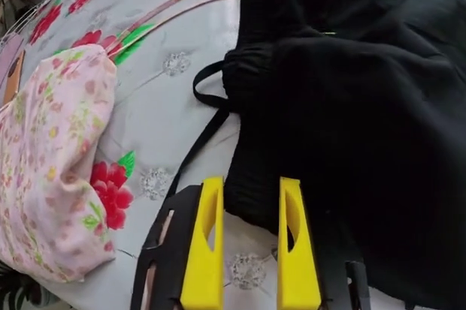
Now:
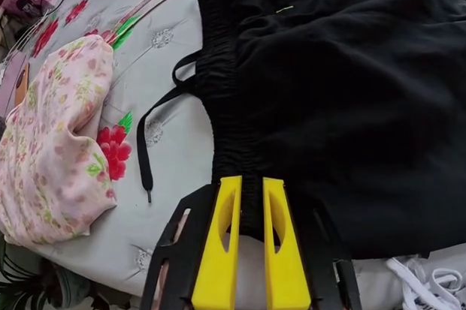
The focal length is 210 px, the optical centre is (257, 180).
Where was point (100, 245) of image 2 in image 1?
[95, 291]
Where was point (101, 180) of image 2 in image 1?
[99, 233]
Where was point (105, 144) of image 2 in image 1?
[101, 182]
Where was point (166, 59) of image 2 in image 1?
[179, 92]
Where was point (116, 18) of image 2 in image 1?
[124, 22]
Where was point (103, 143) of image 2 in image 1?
[98, 181]
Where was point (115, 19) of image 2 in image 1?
[123, 23]
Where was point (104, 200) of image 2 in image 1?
[102, 254]
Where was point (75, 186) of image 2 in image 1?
[70, 239]
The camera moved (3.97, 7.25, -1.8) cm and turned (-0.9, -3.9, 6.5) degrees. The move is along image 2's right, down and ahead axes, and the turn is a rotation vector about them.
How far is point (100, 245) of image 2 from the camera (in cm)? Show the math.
Same point in image 1: (95, 291)
Lens distortion: too large to triangulate
Depth by eye ≈ 23.4 cm
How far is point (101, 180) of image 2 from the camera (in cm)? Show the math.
Same point in image 1: (99, 233)
Lens distortion: too large to triangulate
Depth by eye ≈ 21.5 cm
